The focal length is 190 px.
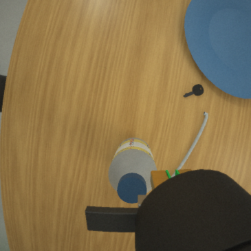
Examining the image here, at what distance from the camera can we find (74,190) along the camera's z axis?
333mm

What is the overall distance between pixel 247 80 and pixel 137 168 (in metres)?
0.26

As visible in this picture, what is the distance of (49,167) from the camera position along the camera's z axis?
0.33 metres

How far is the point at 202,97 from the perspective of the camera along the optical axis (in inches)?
11.87

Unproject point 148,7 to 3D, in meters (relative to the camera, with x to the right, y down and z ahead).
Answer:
(0.043, -0.215, 0.289)

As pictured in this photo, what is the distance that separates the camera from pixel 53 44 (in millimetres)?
306

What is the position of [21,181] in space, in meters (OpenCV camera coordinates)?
(-0.222, 0.122, 0.340)

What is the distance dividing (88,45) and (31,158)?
0.24 m

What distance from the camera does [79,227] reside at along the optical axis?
343mm

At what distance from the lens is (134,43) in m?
0.30

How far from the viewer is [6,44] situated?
42.35 inches

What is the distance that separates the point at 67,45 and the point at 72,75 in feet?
0.19

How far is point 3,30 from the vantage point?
3.492 ft

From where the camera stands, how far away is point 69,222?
1.126ft

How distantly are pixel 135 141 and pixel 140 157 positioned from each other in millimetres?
73

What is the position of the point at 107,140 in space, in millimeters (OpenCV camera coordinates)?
(-31, 25, 319)
